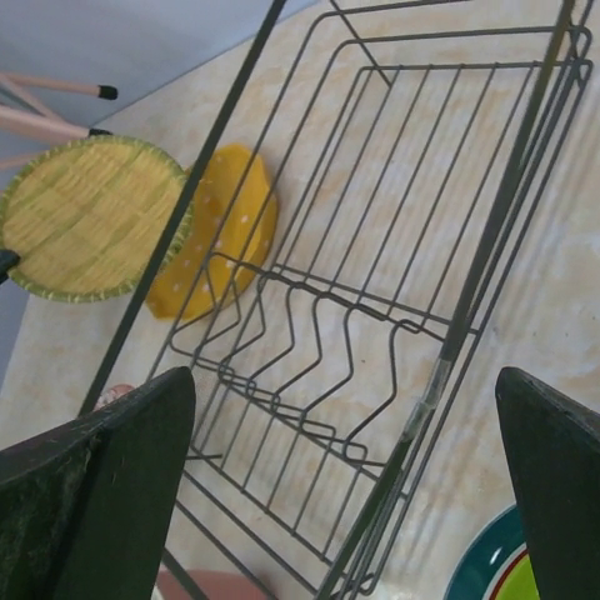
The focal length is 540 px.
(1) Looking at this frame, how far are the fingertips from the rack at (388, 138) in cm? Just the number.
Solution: 35.9
